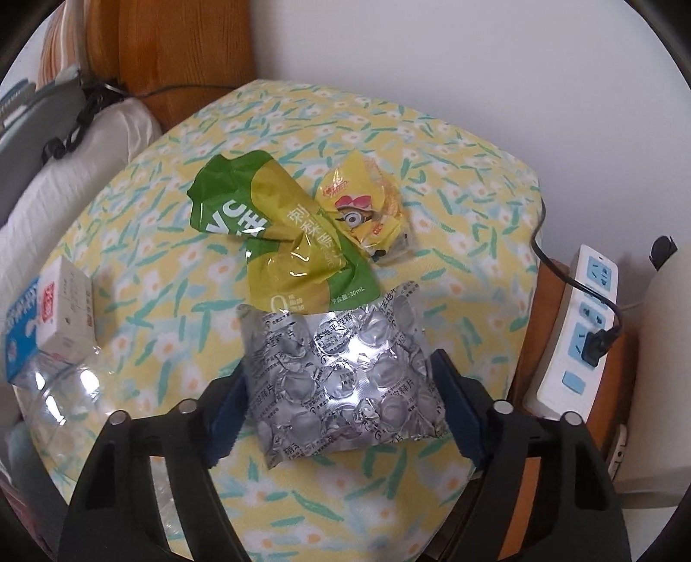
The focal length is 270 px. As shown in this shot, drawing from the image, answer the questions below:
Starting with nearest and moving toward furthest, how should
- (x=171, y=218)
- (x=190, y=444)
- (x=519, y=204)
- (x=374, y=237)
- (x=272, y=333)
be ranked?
(x=190, y=444) → (x=272, y=333) → (x=374, y=237) → (x=171, y=218) → (x=519, y=204)

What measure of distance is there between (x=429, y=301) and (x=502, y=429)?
3.64 inches

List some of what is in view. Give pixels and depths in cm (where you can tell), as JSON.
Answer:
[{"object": "white power strip", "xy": [582, 329]}, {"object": "white appliance", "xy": [665, 346]}, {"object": "silver foil blister pack", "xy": [341, 376], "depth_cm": 10.0}, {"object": "green-yellow pouch", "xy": [280, 250], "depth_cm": 13.8}, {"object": "yellow minion wrapper", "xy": [366, 216], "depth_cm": 13.8}]

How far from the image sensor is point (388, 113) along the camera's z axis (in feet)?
0.781

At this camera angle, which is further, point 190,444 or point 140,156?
point 140,156

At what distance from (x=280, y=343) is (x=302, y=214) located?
6.9 centimetres

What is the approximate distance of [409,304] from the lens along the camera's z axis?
0.360 feet

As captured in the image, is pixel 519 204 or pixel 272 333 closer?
pixel 272 333

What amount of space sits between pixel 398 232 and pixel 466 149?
16.4cm

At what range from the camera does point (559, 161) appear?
21.5cm

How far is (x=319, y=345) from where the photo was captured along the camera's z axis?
0.105 m

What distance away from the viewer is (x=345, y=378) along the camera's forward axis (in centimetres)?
10.0

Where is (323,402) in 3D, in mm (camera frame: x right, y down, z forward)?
(-8, 45, 96)

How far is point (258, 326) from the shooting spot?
10.8 cm

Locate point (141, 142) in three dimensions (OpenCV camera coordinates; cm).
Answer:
(-24.8, -17.4, 22.0)

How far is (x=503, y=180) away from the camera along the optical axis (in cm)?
20.3

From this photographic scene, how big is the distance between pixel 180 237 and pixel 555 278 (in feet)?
1.160

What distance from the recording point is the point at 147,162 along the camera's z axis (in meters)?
0.194
